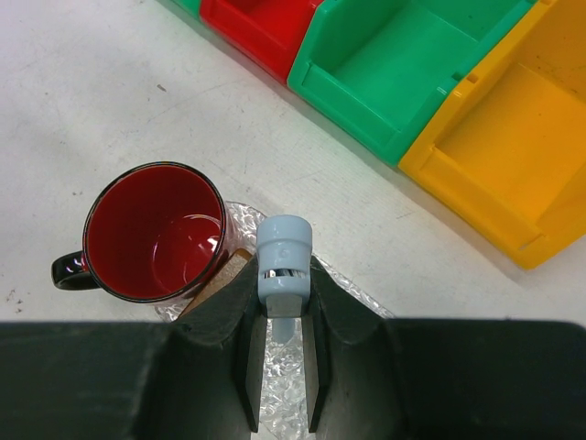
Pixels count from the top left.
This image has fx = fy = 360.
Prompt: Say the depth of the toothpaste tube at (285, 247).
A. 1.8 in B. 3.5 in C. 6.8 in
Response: B

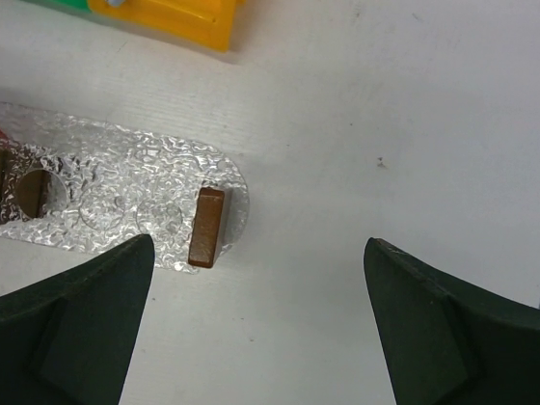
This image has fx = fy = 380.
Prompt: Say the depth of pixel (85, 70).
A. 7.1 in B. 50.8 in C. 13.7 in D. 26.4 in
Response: C

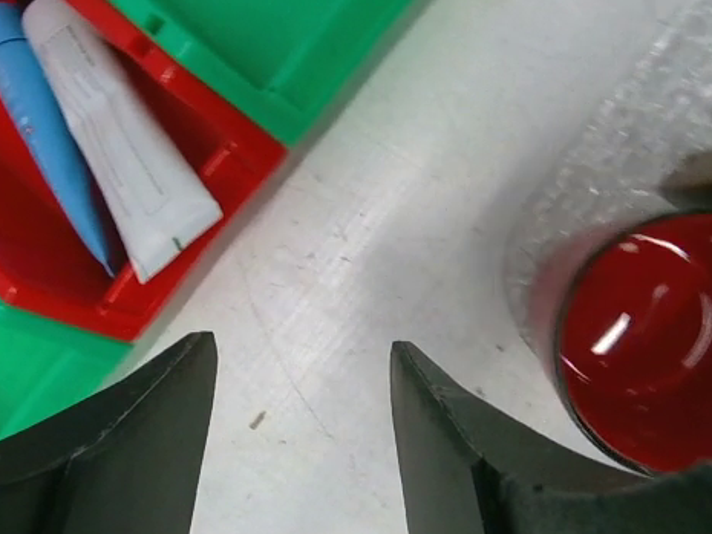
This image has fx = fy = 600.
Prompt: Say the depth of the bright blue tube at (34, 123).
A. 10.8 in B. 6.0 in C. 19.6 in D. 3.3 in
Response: A

